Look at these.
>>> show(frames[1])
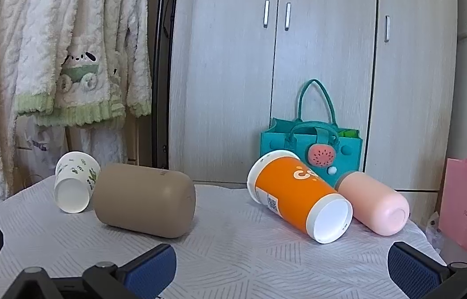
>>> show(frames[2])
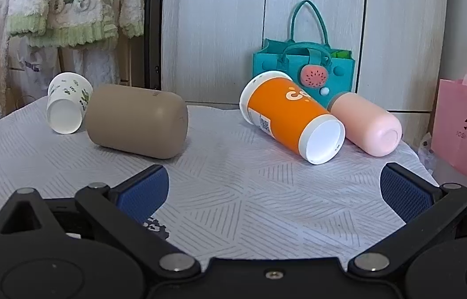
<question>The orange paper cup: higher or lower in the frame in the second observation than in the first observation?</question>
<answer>higher</answer>
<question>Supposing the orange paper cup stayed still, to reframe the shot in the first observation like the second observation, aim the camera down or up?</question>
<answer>down</answer>
